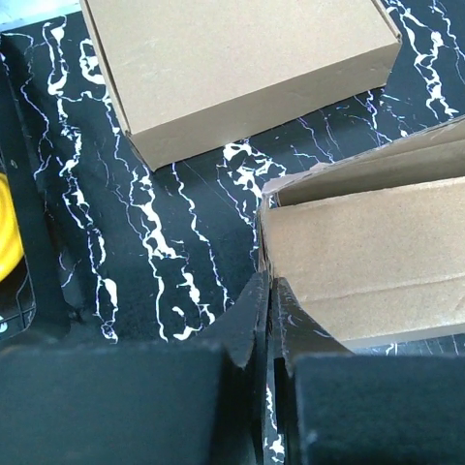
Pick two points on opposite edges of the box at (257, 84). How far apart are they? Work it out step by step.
Physical size ≈ 26.8 cm
Endpoints: (107, 84), (383, 84)
Apparent size = 383 − 107 = 276 px
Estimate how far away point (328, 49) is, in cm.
33.7
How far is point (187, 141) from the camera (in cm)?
35.1
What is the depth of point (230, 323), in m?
0.094
